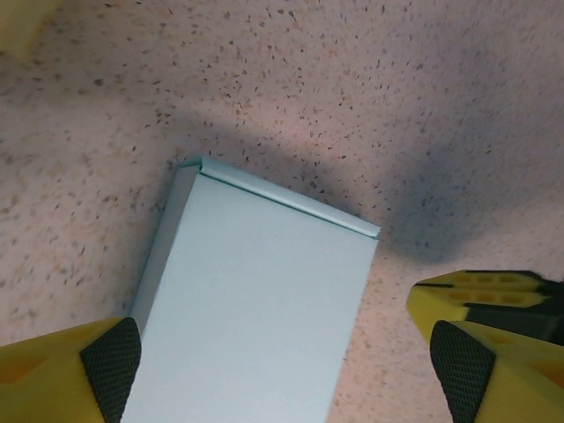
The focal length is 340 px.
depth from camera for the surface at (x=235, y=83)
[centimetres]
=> 17.9 centimetres
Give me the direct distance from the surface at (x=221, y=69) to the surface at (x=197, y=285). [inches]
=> 4.3 inches
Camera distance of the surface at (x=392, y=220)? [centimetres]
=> 24.0 centimetres
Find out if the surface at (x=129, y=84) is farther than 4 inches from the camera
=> yes
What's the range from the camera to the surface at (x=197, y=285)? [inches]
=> 5.5 inches
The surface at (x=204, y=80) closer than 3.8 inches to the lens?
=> no
